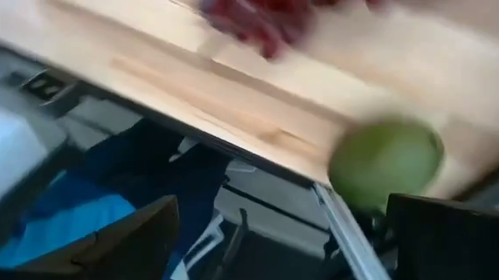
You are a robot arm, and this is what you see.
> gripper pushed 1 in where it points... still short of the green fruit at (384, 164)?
yep
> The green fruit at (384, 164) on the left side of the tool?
nope
